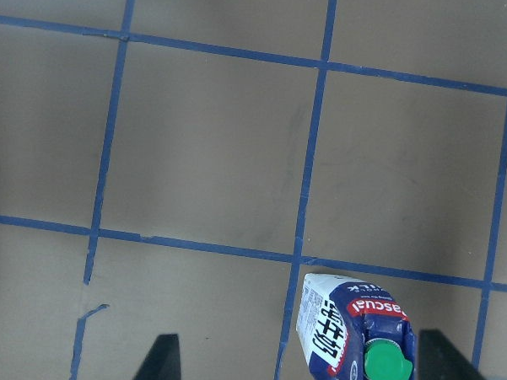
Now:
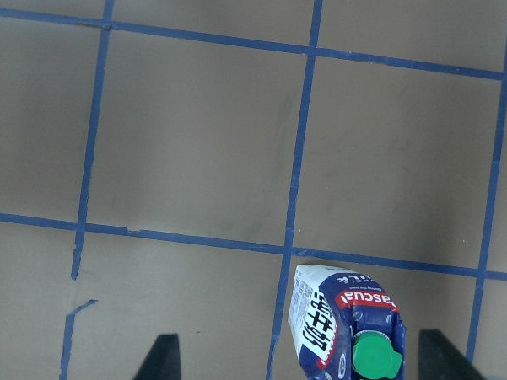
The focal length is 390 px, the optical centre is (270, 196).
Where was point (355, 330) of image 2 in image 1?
[367, 338]
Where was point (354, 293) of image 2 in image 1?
[365, 302]
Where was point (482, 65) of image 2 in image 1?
[489, 81]
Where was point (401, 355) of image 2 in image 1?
[411, 363]
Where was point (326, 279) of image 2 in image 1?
[337, 287]
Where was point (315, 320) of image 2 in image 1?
[326, 328]
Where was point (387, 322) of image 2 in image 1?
[398, 330]
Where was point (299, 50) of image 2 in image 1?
[312, 64]
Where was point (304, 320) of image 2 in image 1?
[315, 328]
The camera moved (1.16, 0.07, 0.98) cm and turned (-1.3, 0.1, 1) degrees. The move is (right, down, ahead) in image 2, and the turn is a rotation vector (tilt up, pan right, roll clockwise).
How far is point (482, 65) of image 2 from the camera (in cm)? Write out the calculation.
In image 1: (489, 81)
Lens distortion: small
Corrected for the turn = (489, 81) rotated by (1.3, -0.1, -1) degrees = (488, 68)
Shift in x = 488 − 482 = 6 px, too small to triangulate
Estimated depth ≈ 46.5 cm
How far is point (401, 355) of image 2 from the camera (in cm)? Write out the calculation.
In image 1: (411, 363)
Lens distortion: small
Corrected for the turn = (411, 363) rotated by (1.3, -0.1, -1) degrees = (412, 350)
Shift in x = 412 − 401 = 11 px
Pixels from centre = 412 − 270 = 142 px
Depth = (focal length × move right − pixels from centre × move ahead) ÷ shift = (390 × 1.16 − 142 × 0.98) ÷ 11 = (452.4 − 139.16) ÷ 11 = 313.24 ÷ 11 = 28.5 cm
